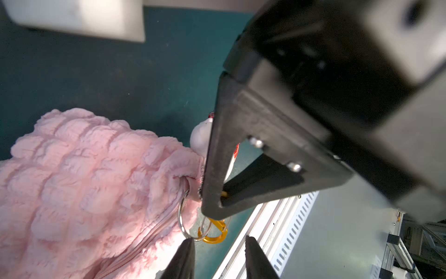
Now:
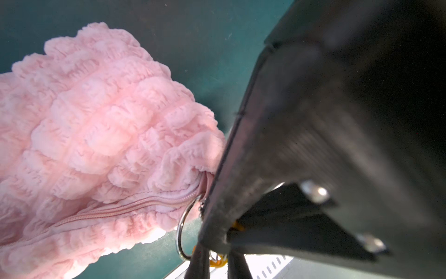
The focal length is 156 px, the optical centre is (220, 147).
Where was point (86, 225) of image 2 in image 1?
out of view
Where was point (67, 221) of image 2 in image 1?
out of view
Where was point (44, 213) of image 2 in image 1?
out of view
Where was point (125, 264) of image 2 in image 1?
out of view
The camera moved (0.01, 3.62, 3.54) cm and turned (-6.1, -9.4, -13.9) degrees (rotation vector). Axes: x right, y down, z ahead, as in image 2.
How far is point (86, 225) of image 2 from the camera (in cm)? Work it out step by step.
In image 1: out of view, so can't triangulate
Estimated depth ≈ 11.4 cm
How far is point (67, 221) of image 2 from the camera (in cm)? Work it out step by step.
In image 1: out of view, so can't triangulate
Estimated depth ≈ 11.2 cm
